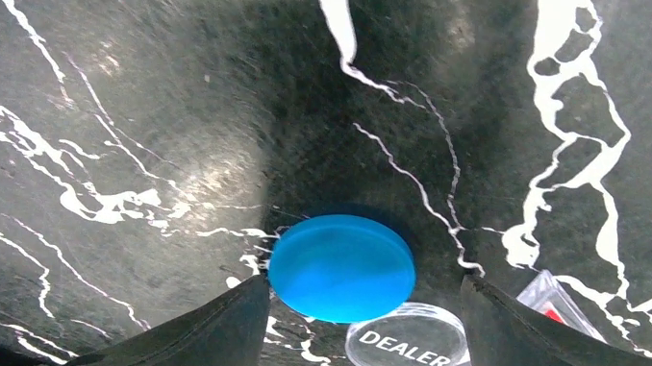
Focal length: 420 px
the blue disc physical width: 5 cm.
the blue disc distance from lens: 14 cm.
